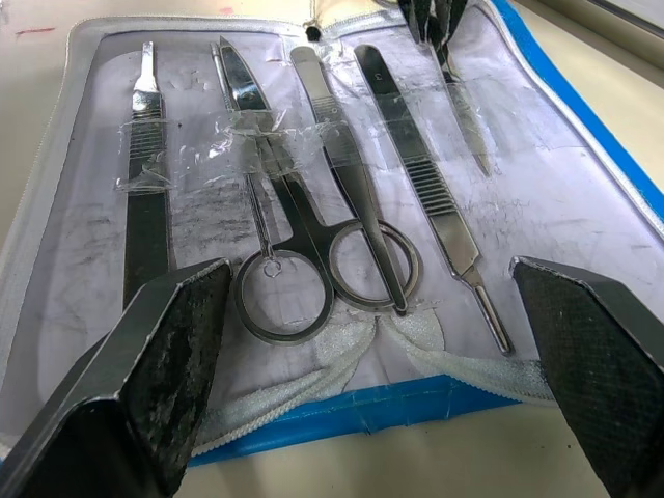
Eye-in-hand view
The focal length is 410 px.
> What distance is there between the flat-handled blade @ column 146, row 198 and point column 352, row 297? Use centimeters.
6.3cm.
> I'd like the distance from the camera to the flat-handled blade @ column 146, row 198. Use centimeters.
11.2cm.
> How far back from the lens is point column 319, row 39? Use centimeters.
16.2cm.
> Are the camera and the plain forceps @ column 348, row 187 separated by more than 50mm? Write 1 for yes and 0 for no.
1
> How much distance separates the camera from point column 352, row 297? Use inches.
3.8in.
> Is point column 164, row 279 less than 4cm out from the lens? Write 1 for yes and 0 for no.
0
